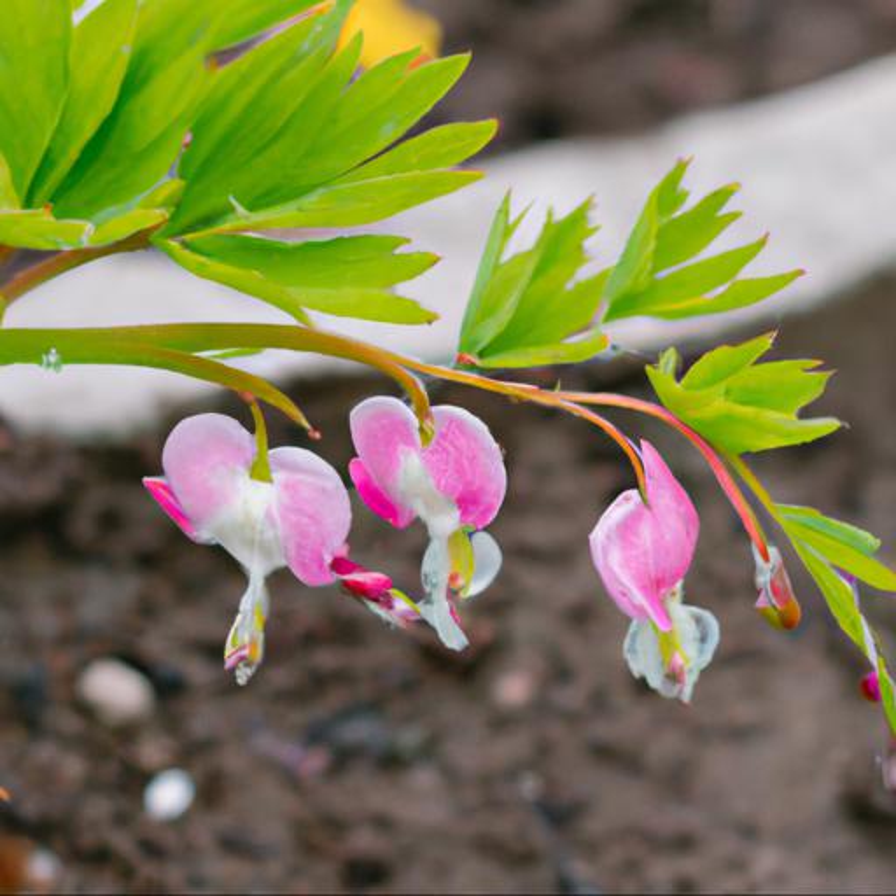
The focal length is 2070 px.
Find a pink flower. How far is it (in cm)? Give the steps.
Location: (259, 518)
Opposite edges: (179, 424), (392, 620)
Size in pixels = sqrt((392 - 179)^2 + (620 - 424)^2) = 289 px
Physical size: about 3.1 cm
Distance = focal length * physical size / size in pixels = 2070 * 3.1 / 289 = 22.2 cm
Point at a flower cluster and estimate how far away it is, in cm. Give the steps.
Location: (450, 518)
Opposite edges: (146, 482), (786, 597)
Size in pixels = sqrt((786 - 146)^2 + (597 - 482)^2) = 650 px
Physical size: about 6.9 cm
Distance = focal length * physical size / size in pixels = 2070 * 6.9 / 650 = 22.0 cm
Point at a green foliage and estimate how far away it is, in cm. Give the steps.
Location: (312, 273)
Opposite edges: (161, 245), (434, 315)
Size in pixels = sqrt((434 - 161)^2 + (315 - 245)^2) = 282 px
Physical size: about 3.1 cm
Distance = focal length * physical size / size in pixels = 2070 * 3.1 / 282 = 22.8 cm
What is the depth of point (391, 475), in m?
0.22
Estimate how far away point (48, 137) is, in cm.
22.9
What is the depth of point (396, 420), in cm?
22.1
